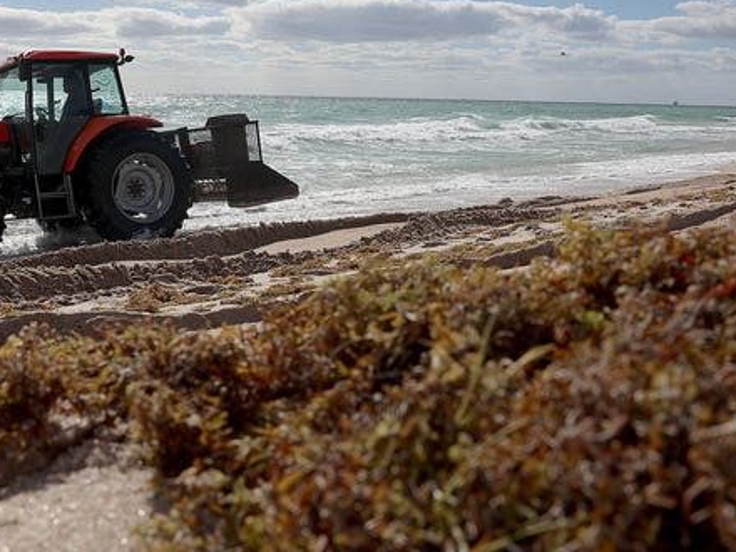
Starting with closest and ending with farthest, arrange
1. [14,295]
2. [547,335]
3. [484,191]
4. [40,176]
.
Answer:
[547,335] < [14,295] < [40,176] < [484,191]

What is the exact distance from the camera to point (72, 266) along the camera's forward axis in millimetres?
8935

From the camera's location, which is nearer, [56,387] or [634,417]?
[634,417]

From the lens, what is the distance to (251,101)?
250 ft

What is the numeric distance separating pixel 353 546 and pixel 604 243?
127 cm

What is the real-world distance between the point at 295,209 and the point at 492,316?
12.5 metres

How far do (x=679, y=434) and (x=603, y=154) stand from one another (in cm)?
2973

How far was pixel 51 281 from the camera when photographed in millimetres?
7762

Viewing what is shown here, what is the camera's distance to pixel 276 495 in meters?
1.66

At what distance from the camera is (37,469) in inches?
86.1

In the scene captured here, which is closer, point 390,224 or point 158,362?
point 158,362

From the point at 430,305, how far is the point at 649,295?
1.63ft

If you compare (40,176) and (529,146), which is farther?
(529,146)

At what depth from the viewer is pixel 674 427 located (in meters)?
1.49

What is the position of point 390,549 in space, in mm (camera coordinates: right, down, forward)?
(35, 435, 1469)

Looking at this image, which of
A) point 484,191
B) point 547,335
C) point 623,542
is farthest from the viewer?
point 484,191

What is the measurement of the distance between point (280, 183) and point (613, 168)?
1386 cm

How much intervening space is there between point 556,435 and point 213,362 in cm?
107

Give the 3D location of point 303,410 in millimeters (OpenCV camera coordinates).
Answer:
(-146, 305, 2074)

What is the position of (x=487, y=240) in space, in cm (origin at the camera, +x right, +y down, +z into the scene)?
(111, -33, 867)

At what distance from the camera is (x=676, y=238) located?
250 cm

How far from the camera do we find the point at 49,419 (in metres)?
2.29

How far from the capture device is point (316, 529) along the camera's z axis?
156 cm
